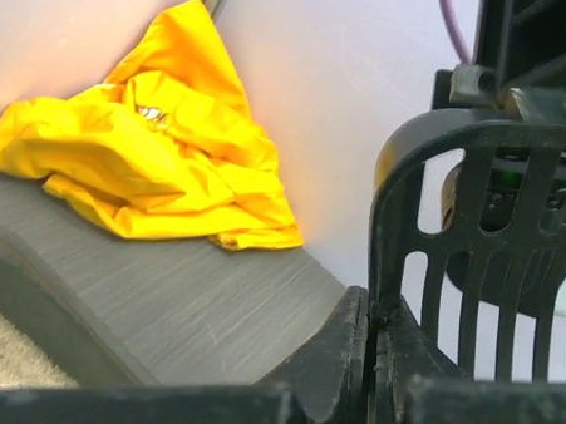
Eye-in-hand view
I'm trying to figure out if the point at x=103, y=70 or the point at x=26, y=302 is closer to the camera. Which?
The point at x=26, y=302
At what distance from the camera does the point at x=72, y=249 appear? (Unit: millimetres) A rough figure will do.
Approx. 609 millimeters
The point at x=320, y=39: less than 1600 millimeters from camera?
Yes
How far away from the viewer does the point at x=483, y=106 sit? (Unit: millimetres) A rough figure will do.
Approx. 146 millimeters
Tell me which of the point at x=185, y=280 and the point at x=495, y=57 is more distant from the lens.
The point at x=185, y=280
